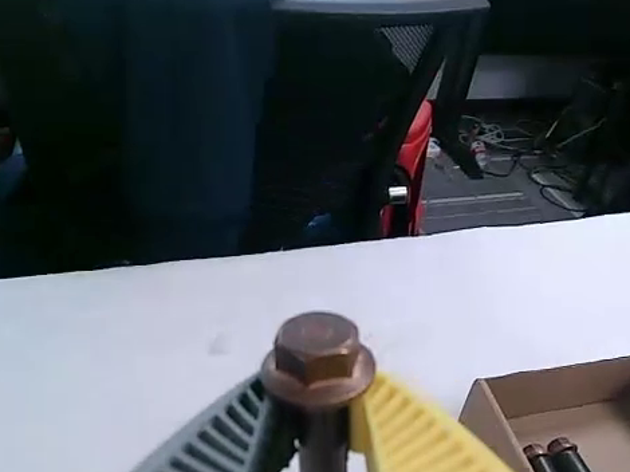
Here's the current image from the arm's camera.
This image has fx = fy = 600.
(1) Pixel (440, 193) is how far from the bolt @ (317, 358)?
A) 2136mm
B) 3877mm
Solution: A
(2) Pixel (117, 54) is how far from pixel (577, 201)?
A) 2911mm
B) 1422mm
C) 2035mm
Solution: C
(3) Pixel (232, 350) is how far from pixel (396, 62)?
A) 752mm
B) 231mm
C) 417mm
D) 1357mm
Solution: C
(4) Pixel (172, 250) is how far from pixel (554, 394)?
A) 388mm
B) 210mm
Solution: A
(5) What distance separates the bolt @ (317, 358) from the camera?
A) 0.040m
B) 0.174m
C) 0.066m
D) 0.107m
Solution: D
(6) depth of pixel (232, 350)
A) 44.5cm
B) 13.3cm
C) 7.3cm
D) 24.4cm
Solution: A
